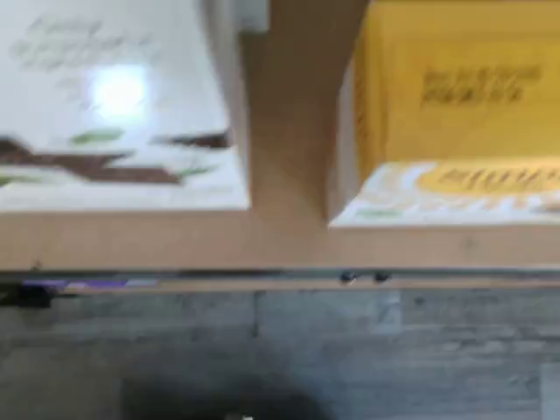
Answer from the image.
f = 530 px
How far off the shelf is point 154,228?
0.0 cm
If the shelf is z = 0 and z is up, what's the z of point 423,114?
13.5 cm
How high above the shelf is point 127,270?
0.0 cm
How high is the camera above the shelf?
26.8 cm
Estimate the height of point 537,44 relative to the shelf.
13.6 cm
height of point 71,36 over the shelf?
18.0 cm
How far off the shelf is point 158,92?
15.8 cm
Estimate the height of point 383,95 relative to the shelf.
13.4 cm
